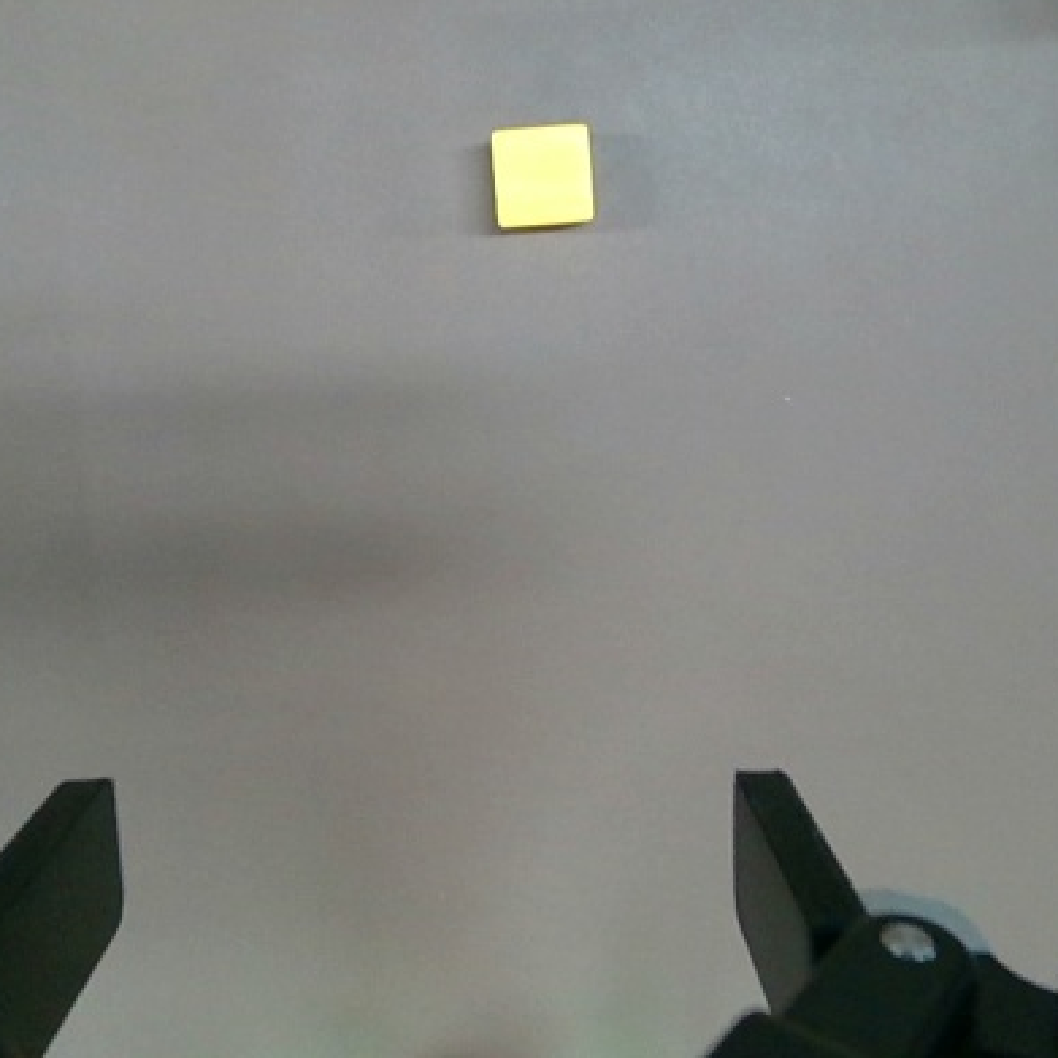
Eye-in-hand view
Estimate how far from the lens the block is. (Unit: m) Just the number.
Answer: 0.54
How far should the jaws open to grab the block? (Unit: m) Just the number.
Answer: 0.05
